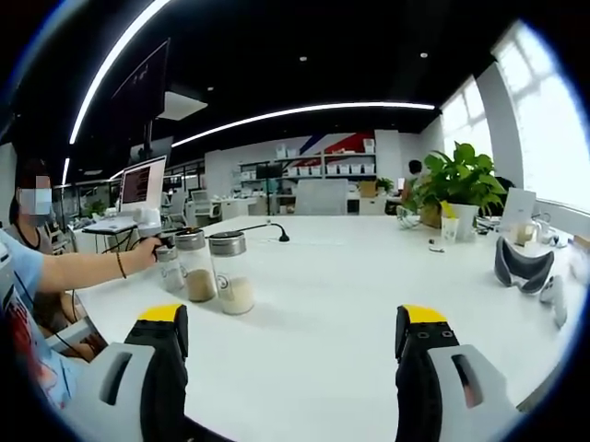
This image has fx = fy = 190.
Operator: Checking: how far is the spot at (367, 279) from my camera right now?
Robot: Depth: 35.8 cm.
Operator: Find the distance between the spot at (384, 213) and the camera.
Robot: Looks like 280.0 cm.
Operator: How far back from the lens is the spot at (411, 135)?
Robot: It's 445.3 cm away.
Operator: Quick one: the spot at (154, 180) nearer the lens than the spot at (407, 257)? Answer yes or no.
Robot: No.
